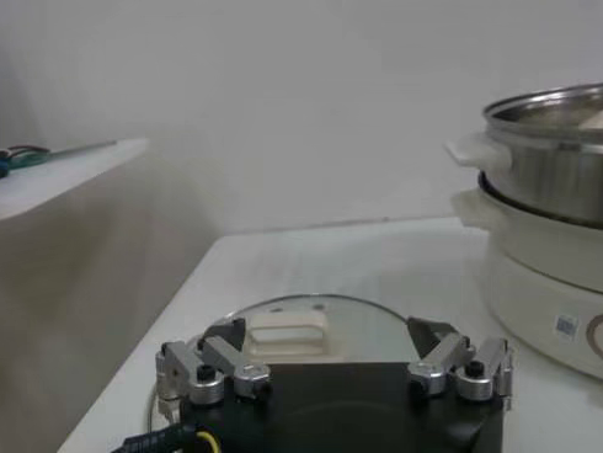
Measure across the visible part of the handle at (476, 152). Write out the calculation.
True size: about 5.5 cm
Edges: (448, 152), (510, 152)
Size in pixels = 510 - 448 = 62 px
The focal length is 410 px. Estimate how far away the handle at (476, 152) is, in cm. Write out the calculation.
Distance = focal length * true size / size in pixels = 410 * 5.5 / 62 = 36.4 cm
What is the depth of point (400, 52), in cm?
63.9
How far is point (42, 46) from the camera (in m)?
0.70
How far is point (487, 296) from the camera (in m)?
0.45
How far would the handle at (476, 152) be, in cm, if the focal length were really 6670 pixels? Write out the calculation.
Distance = focal length * true size / size in pixels = 6670 * 5.5 / 62 = 591.7 cm
